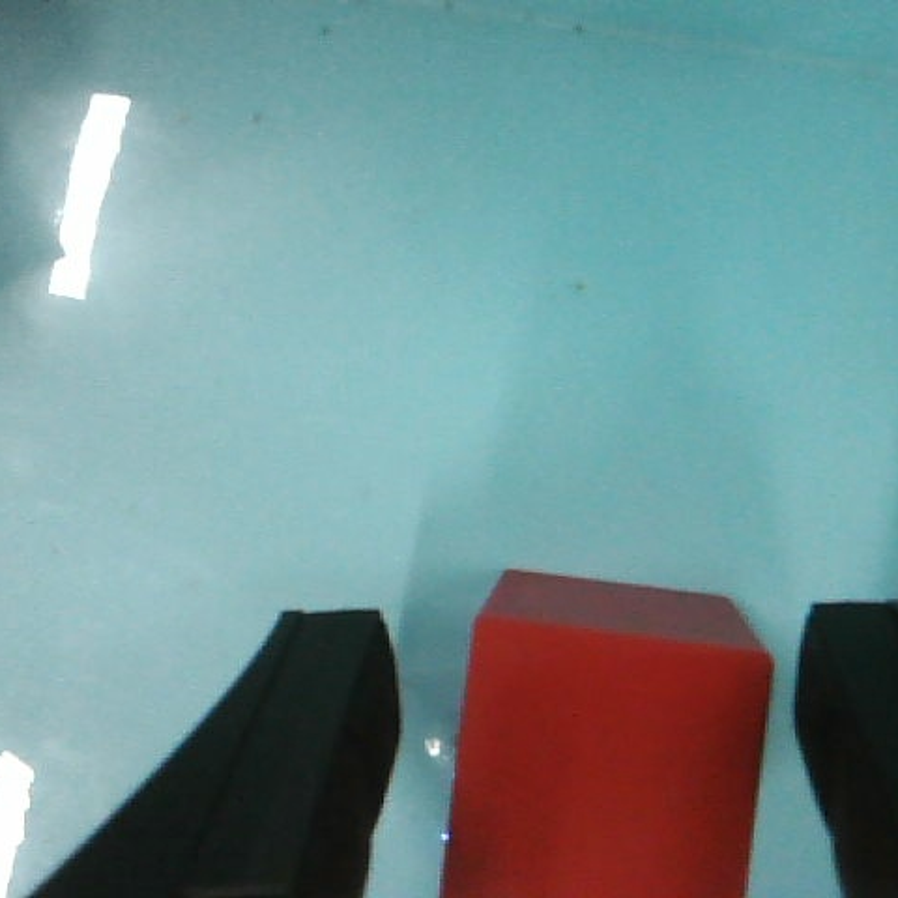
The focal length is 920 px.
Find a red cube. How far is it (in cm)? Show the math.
Position in the image: (608, 739)
Endpoints: (460, 730), (761, 769)
Size in pixels = sqrt((761 - 460)^2 + (769 - 730)^2) = 304 px
True size: about 3.6 cm
Depth = focal length * true size / size in pixels = 920 * 3.6 / 304 = 10.9 cm
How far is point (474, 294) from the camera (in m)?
0.148
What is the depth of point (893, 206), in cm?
14.8
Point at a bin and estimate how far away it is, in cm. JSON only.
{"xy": [550, 283], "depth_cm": 14.8}
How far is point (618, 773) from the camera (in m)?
0.111
